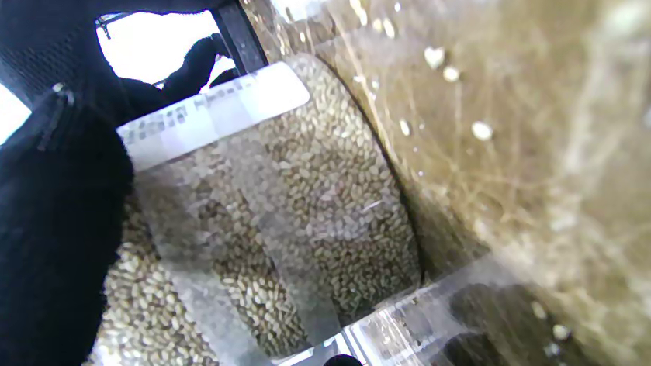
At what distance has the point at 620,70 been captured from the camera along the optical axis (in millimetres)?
38

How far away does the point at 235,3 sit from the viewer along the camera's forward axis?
20.1cm

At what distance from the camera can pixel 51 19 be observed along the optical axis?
0.175 meters

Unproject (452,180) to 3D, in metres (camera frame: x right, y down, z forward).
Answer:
(0.023, 0.000, 0.076)

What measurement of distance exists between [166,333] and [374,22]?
0.072m

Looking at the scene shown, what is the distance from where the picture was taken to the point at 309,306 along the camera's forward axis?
98mm

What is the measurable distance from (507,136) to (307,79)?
0.057 meters

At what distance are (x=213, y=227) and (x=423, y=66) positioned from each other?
5.1cm

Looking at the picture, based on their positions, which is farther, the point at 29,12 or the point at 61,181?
the point at 29,12

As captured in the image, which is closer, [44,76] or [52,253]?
[52,253]

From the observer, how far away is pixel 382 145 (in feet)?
0.333

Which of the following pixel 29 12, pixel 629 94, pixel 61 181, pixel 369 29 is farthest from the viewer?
pixel 29 12

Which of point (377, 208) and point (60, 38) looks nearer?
point (377, 208)

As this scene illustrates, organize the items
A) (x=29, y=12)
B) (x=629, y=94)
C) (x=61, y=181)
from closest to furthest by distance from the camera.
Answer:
1. (x=629, y=94)
2. (x=61, y=181)
3. (x=29, y=12)

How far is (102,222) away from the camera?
0.065 metres

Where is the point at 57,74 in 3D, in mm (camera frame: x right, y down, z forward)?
(-118, -47, 187)

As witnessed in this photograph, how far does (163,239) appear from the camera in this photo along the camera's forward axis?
3.20 inches

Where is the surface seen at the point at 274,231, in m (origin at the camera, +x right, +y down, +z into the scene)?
(-0.012, 0.011, 0.097)

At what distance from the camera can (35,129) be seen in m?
0.065

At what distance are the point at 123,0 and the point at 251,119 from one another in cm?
12.0

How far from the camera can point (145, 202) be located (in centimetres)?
8.1

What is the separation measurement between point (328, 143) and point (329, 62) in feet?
0.067

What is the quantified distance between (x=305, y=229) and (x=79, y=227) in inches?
1.94
